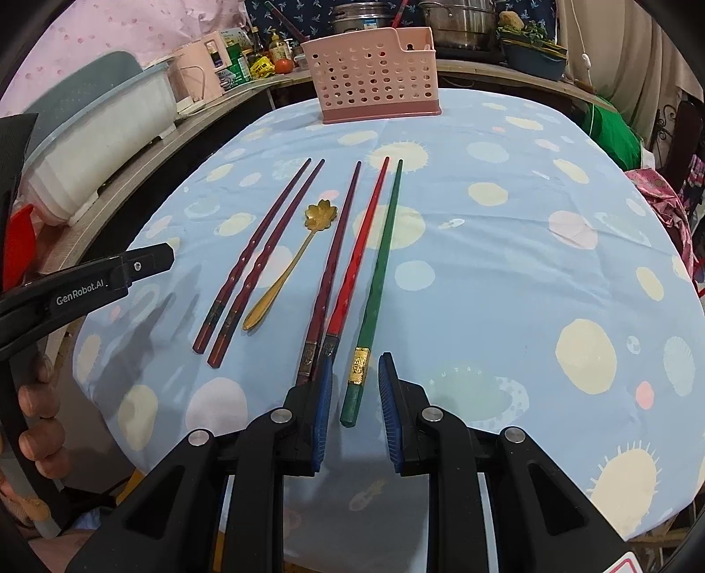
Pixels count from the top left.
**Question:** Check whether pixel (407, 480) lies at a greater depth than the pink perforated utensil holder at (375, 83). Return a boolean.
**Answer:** False

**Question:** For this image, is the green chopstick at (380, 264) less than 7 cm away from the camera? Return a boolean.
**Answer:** False

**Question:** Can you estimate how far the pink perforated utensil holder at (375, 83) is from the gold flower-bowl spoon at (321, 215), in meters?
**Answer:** 0.259 m

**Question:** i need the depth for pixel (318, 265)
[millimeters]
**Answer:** 184 mm

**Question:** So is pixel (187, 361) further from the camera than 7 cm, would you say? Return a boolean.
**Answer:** True

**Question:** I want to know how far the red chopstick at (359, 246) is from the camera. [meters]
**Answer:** 0.185 m

